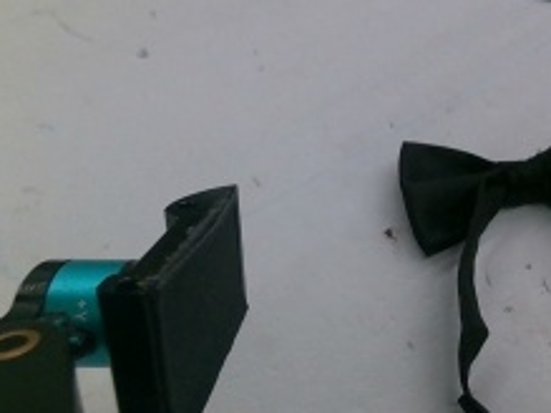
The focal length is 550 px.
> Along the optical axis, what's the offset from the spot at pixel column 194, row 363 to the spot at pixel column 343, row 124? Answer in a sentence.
The depth of the spot at pixel column 343, row 124 minus the depth of the spot at pixel column 194, row 363 comes out to 157 mm.
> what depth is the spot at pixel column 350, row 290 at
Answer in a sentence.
The distance between the camera and the spot at pixel column 350, row 290 comes out to 190 mm.
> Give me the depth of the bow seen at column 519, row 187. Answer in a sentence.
The bow seen at column 519, row 187 has a depth from the camera of 198 mm.
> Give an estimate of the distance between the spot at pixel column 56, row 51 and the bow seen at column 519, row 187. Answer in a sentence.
The 3D distance between the spot at pixel column 56, row 51 and the bow seen at column 519, row 187 comes to 226 mm.
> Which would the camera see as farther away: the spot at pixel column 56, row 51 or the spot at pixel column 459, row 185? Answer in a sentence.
Of the spot at pixel column 56, row 51 and the spot at pixel column 459, row 185, the one with the larger depth is the spot at pixel column 56, row 51.
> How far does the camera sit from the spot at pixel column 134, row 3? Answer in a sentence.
By my estimate, the spot at pixel column 134, row 3 is 306 mm from the camera.
